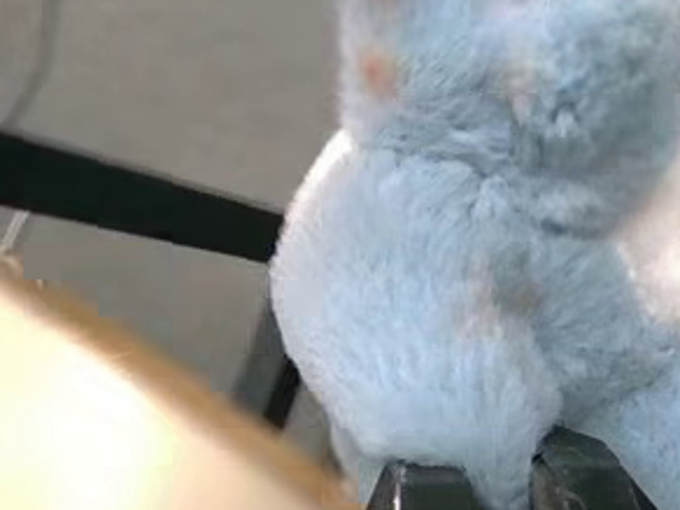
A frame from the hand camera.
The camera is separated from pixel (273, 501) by 165 mm.
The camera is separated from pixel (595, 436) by 93 mm.
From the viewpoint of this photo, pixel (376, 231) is 91 mm away.
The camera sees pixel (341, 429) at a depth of 95 mm.
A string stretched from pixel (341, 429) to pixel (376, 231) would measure 21 mm.
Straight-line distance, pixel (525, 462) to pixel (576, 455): 5 mm.
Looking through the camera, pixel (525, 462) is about 89 mm away.
